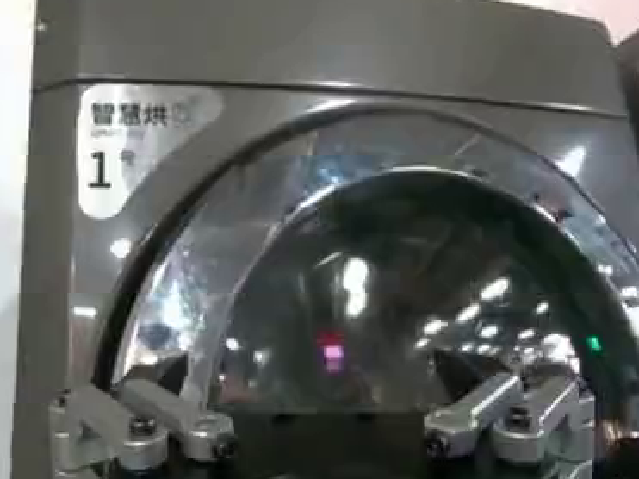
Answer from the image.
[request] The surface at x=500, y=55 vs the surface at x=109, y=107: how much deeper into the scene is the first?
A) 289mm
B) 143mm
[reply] B
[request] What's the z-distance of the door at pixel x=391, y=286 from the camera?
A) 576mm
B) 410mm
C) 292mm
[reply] A
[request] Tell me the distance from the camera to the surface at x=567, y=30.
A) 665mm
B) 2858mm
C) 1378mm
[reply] A
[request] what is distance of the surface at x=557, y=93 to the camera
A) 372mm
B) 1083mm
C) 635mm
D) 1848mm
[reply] C
